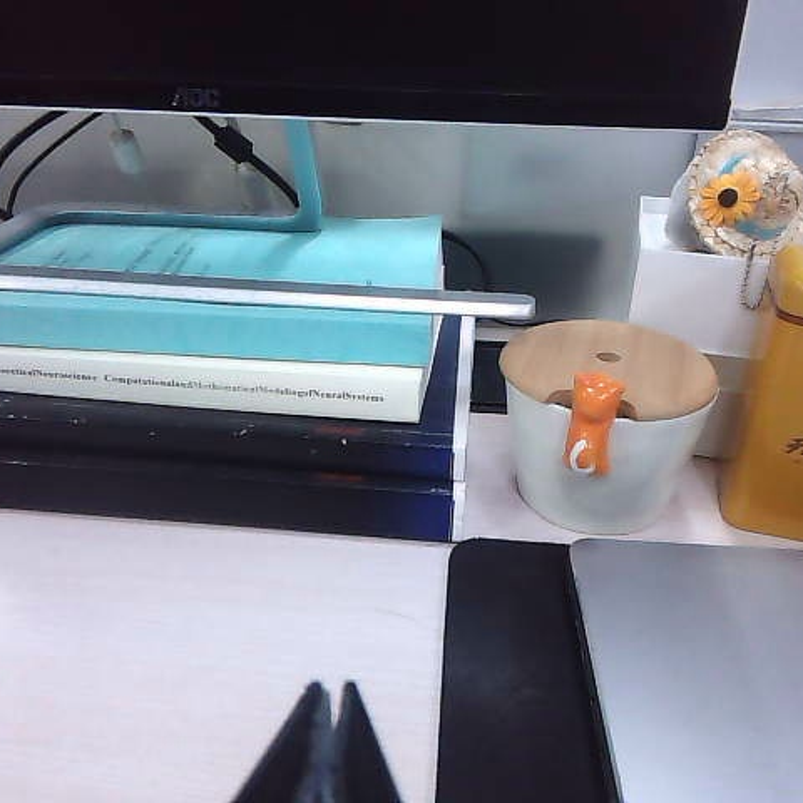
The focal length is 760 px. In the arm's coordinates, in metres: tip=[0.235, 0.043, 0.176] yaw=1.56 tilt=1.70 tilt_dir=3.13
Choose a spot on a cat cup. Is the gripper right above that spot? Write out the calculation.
Cat cup: at (603, 427)
Where the gripper would land: below the image
Gap right in the image: about 0.089 m
Gap up in the image: about 0.220 m
Image right, in the arm's axes = (cos(yaw), sin(yaw)) = (cos(1.56), sin(1.56)) = (0.011, 1.000)
Image up, in the arm's axes = (-sin(yaw), cos(yaw)) = (-1.000, 0.011)
Move = gap right * image right + gap up * image up = 0.089 * (0.011, 1.000) + 0.220 * (-1.000, 0.011) = (-0.219, 0.091) m
Goal = tip + move = (0.235, 0.043) + (-0.219, 0.091) = (0.016, 0.134) m
Distance to move = sqrt((-0.219)^2 + 0.091^2) = 0.237 m
Lined up (within 0.02 m)? 0.237 >= 0.02, so no
